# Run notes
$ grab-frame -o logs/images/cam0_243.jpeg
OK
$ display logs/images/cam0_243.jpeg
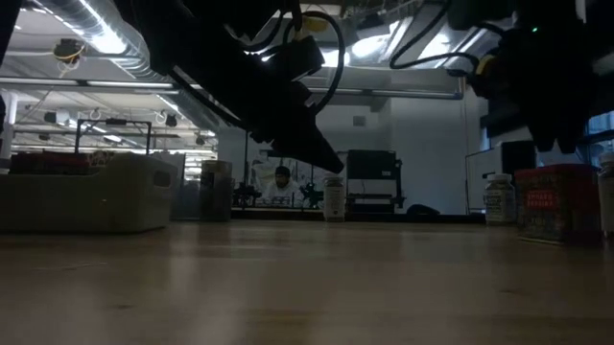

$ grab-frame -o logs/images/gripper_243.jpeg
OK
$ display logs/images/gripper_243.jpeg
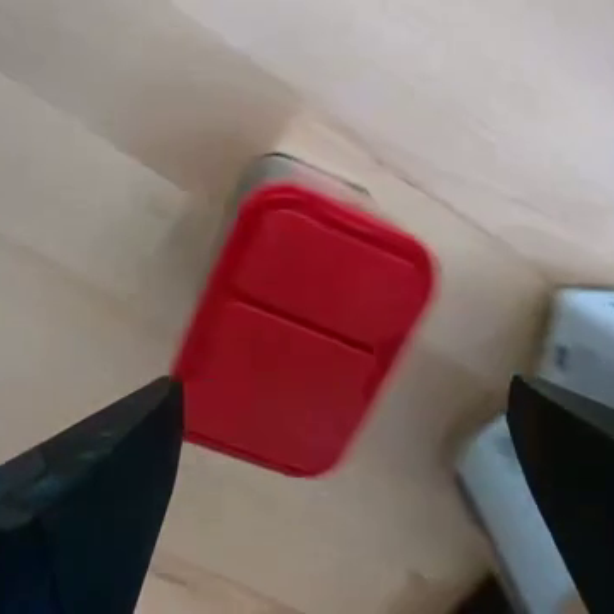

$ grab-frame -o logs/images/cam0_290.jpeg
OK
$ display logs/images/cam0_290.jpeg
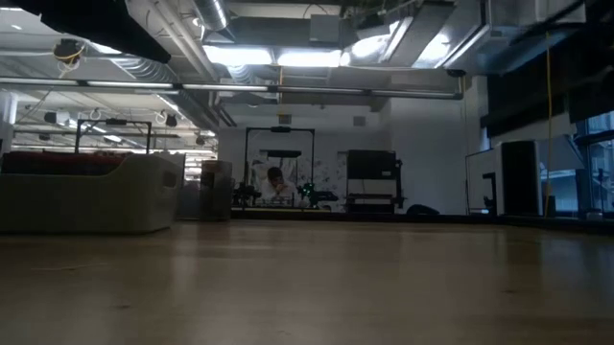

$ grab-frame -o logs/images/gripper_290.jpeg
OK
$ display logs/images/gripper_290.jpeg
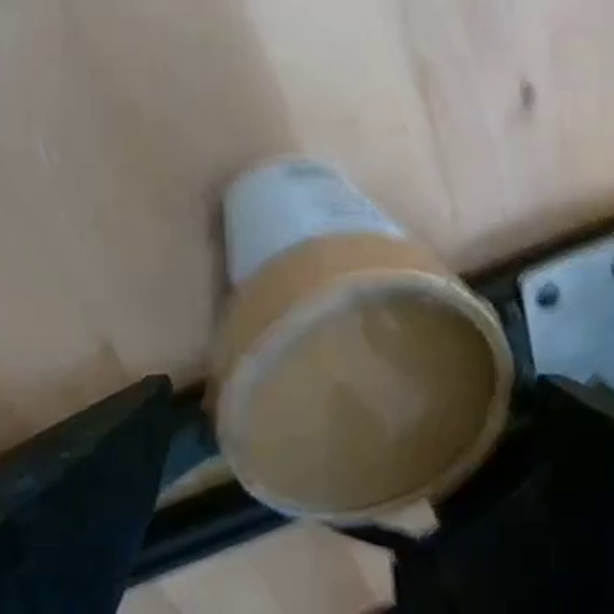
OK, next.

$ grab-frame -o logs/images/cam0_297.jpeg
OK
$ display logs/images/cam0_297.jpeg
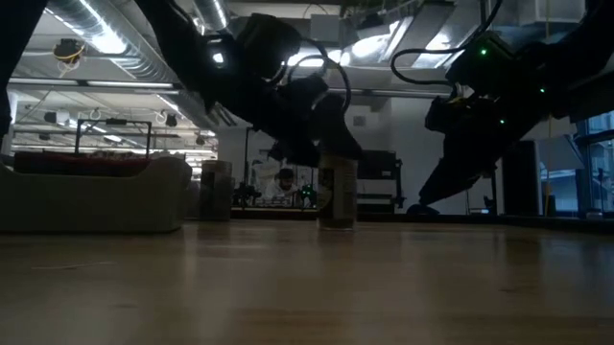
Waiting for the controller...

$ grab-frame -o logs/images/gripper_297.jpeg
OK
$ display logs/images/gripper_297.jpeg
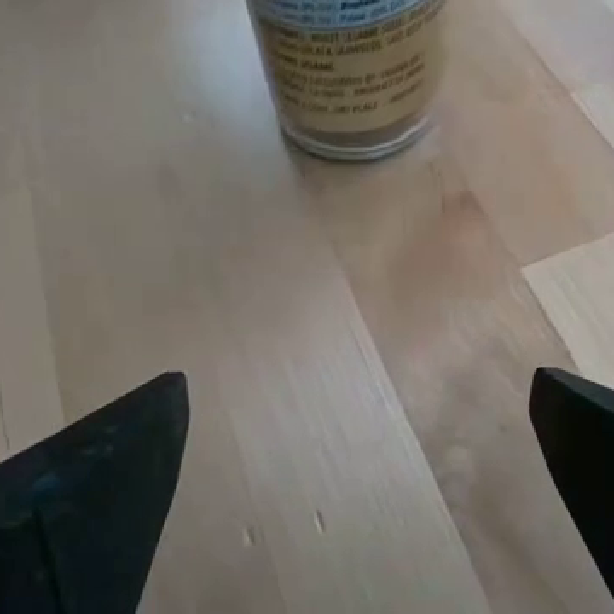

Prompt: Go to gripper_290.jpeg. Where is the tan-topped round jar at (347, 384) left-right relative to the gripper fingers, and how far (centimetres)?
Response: Left by 0.3 cm

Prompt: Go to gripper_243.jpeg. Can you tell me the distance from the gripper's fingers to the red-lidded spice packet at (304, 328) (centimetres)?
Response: 2.9 cm

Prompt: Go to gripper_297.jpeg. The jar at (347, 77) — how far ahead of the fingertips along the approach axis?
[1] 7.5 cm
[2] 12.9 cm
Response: [1] 7.5 cm

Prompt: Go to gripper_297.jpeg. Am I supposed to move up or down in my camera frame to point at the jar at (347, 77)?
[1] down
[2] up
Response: [2] up

